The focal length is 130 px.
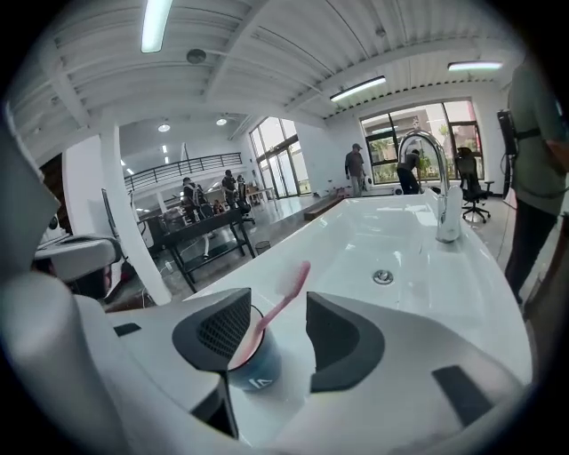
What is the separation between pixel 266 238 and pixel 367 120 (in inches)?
172.83

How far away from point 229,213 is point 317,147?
12.875 feet

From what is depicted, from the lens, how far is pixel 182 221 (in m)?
3.296

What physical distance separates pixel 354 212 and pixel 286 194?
5.539 meters

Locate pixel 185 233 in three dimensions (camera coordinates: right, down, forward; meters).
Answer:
(-1.104, 0.080, 1.319)

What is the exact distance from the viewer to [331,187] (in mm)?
4274

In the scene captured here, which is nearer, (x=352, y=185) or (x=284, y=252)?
(x=284, y=252)

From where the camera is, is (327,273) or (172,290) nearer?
(327,273)

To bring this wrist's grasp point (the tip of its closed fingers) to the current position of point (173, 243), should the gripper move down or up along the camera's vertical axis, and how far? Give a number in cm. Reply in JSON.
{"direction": "down", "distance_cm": 14.5}

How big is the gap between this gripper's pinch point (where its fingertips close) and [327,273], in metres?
0.402

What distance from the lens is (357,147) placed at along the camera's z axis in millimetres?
3160

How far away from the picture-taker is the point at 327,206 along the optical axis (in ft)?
10.781

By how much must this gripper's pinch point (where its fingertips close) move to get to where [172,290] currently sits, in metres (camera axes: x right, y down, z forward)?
(-1.610, 0.878, 1.406)

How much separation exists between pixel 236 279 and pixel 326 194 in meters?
4.411

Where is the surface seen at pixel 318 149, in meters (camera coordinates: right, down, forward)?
(1.188, -2.570, 4.074)

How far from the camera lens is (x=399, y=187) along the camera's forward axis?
2677 millimetres

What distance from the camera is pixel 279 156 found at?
5.474 m

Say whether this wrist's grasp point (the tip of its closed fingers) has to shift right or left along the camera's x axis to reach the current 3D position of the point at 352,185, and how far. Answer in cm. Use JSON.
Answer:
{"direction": "right", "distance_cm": 201.4}

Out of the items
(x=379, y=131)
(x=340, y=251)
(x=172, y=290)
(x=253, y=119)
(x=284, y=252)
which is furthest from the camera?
(x=253, y=119)

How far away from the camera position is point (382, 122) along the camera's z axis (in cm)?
271.9

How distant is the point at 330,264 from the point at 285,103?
3427mm

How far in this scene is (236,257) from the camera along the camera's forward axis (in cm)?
218.2

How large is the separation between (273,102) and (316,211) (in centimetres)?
262.0

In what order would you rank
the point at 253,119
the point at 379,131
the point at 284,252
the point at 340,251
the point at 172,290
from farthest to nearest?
the point at 253,119
the point at 379,131
the point at 172,290
the point at 340,251
the point at 284,252

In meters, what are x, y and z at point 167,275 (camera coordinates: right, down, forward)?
(-1.666, 0.717, 1.515)

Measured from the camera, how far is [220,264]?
6.716 ft
